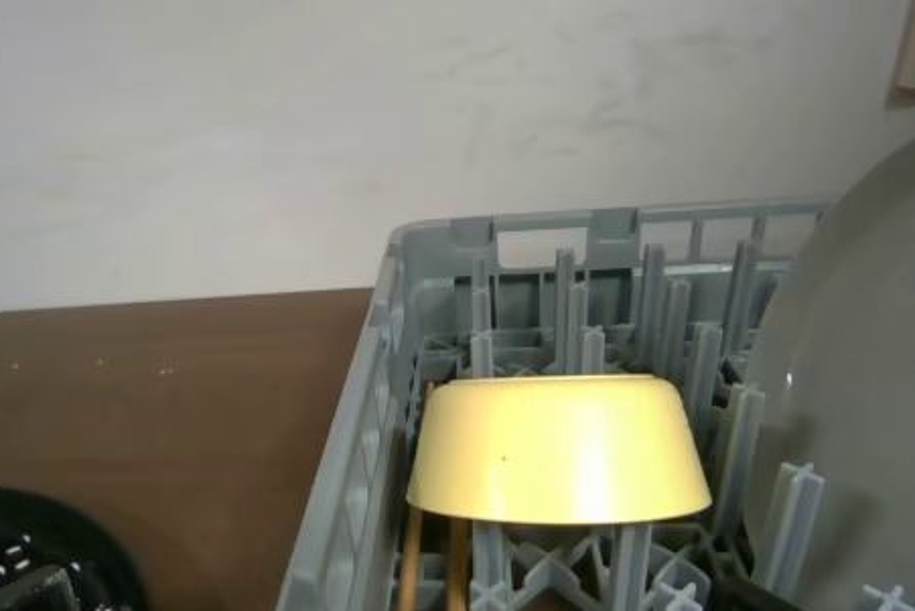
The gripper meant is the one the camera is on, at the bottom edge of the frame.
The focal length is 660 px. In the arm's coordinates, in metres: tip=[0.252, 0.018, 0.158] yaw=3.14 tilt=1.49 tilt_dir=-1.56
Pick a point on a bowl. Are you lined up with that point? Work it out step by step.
Bowl: pixel (560, 447)
Going straight down, the gripper lands: below the picture
Error right in the picture ≈ 0.052 m
Error up in the picture ≈ 0.115 m
Picture right, in the arm's axes = (cos(yaw), sin(yaw)) = (cos(3.14), sin(3.14)) = (-1.000, 0.002)
Picture up, in the arm's axes = (-sin(yaw), cos(yaw)) = (-0.002, -1.000)
Move = error right * picture right + error up * picture up = 0.052 * (-1.000, 0.002) + 0.115 * (-0.002, -1.000) = (-0.052, -0.115) m
Target = tip + move = (0.252, 0.018) + (-0.052, -0.115) = (0.200, -0.097) m
Distance to move = sqrt((-0.052)^2 + (-0.115)^2) = 0.126 m
Lined up (within 0.02 m)? 0.126 >= 0.02, so no
